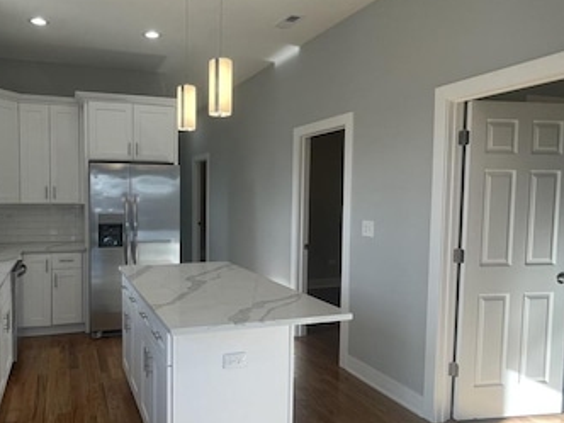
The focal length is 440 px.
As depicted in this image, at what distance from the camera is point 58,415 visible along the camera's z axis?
2.55m

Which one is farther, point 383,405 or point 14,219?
point 14,219

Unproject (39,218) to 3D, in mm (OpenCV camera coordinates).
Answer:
(-2635, 76, 4301)

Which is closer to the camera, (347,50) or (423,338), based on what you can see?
(423,338)

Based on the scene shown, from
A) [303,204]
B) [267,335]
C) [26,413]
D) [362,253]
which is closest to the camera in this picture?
[267,335]

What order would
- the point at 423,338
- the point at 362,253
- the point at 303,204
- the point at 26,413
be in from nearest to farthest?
1. the point at 26,413
2. the point at 423,338
3. the point at 362,253
4. the point at 303,204

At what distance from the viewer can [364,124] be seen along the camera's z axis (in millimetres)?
3588

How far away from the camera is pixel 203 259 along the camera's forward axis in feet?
25.1

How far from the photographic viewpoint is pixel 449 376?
3.02 m

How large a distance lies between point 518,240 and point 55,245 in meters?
3.84

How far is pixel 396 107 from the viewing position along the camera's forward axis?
329 centimetres

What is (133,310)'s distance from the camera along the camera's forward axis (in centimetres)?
271

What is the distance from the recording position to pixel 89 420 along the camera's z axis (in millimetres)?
2529

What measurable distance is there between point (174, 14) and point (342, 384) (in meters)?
3.19

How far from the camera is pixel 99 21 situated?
3.42 metres

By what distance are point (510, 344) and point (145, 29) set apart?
143 inches

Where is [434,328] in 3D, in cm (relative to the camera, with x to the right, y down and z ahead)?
(91, 74, 299)

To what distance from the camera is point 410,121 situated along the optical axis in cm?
319

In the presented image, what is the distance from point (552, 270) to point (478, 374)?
0.82m

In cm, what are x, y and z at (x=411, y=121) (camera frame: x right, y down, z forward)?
(82, -60, 318)

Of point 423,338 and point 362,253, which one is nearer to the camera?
point 423,338

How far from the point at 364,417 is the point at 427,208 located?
1419mm

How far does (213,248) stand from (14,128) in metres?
3.66
